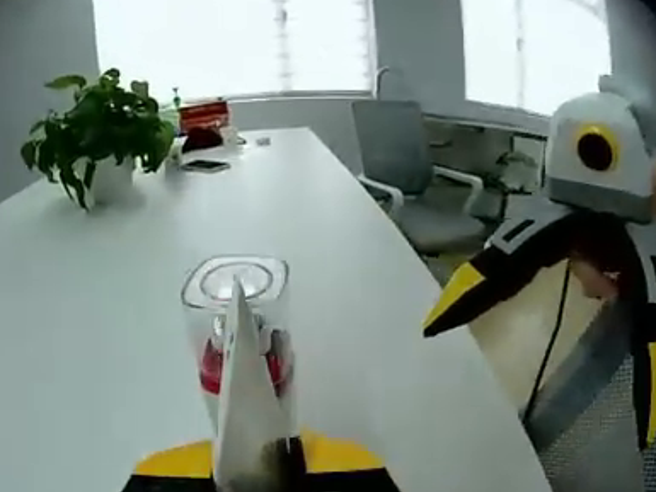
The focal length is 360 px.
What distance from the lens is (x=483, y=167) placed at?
2.304 meters

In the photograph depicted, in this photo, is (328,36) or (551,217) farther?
(328,36)

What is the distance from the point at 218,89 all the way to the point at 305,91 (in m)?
0.568

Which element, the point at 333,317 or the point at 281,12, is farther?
the point at 281,12

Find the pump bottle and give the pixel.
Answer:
(235, 312)

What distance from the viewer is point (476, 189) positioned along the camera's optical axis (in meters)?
1.673

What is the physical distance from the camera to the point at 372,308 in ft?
1.318

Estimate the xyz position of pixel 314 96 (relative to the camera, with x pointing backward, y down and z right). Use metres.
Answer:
(-2.242, -0.988, -0.056)

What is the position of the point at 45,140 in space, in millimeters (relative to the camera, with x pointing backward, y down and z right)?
(-612, -263, -627)

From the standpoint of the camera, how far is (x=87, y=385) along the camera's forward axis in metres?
0.263

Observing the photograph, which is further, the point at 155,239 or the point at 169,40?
the point at 169,40

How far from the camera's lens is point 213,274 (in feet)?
0.447

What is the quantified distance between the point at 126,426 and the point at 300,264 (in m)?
0.309

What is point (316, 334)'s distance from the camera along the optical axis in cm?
36.0

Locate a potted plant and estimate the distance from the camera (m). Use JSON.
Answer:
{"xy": [104, 138], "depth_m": 0.641}

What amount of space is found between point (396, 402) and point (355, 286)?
0.594 feet

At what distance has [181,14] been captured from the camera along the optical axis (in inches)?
72.77

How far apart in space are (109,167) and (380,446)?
31.73 inches

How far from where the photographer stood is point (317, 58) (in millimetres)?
2163
